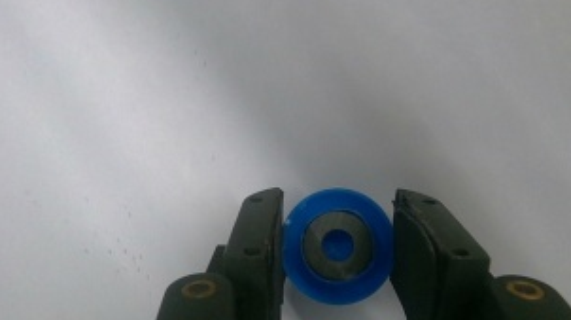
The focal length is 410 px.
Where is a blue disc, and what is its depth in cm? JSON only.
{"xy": [337, 283], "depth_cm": 8.8}
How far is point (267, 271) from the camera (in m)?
0.073
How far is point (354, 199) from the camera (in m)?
0.088
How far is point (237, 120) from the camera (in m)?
0.127
